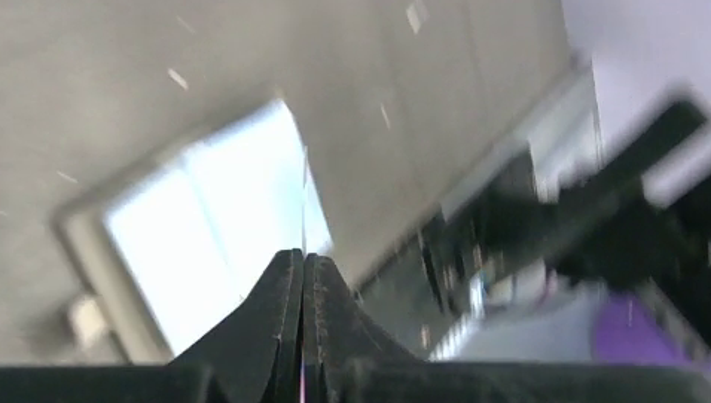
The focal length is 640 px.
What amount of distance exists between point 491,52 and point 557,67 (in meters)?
0.154

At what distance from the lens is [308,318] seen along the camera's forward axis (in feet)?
0.330

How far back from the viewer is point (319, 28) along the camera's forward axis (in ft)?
1.364

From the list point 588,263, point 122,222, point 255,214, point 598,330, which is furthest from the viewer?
point 598,330

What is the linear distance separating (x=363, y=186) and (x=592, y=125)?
451mm

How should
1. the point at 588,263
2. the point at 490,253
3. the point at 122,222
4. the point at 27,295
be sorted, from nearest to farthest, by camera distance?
the point at 27,295
the point at 122,222
the point at 588,263
the point at 490,253

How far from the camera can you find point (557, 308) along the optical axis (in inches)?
30.11

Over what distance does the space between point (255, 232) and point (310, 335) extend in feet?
0.926

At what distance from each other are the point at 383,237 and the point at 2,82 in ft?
0.961

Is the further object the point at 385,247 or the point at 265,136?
the point at 385,247

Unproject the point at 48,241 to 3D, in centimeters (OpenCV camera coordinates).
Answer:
(-14.1, 1.8, 28.6)

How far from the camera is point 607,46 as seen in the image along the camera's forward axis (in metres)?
0.760

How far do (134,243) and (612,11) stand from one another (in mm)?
628

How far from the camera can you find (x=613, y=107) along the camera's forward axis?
0.797m

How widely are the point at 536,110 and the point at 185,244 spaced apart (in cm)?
46.2

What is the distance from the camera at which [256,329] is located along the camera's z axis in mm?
95

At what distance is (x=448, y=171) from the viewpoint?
55.5 centimetres

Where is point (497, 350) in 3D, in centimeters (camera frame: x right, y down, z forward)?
(13.9, 14.7, 65.2)

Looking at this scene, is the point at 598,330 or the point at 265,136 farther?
the point at 598,330

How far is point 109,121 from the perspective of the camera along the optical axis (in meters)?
0.305

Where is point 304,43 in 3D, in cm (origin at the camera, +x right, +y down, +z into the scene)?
(-3.3, -10.1, 40.7)

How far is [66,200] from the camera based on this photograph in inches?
11.46
